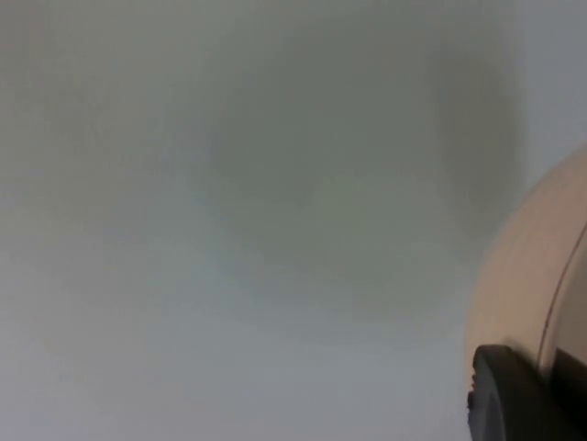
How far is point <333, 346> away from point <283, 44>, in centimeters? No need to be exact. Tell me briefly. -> The 3D distance between point <333, 346> and point <283, 44> comes to 13 cm.
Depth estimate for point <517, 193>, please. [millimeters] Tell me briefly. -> The distance from the camera to point <517, 193> is 267 mm.
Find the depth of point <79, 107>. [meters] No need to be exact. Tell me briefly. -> Relative to the camera, point <79, 107> sits at a depth of 0.22 m.
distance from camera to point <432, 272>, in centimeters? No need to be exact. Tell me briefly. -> Point <432, 272> is at a depth of 26 cm.
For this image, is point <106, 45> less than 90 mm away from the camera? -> nope
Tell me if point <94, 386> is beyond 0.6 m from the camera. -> nope
